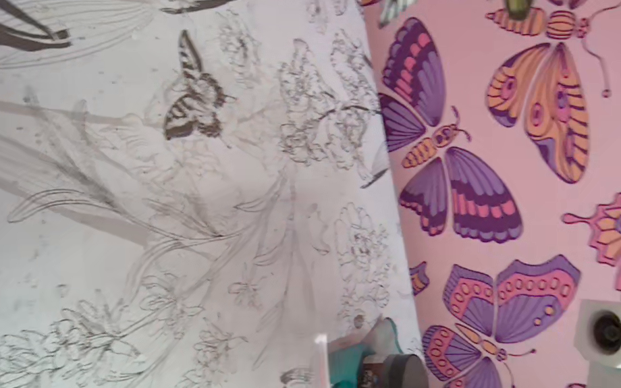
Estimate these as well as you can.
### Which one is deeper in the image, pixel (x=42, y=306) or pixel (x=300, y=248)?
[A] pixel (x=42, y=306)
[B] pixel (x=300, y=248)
[B] pixel (x=300, y=248)

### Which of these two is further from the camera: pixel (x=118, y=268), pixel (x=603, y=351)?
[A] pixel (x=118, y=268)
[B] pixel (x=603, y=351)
[A] pixel (x=118, y=268)

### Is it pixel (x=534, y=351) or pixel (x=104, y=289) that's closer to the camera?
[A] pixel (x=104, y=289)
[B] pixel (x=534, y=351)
[A] pixel (x=104, y=289)

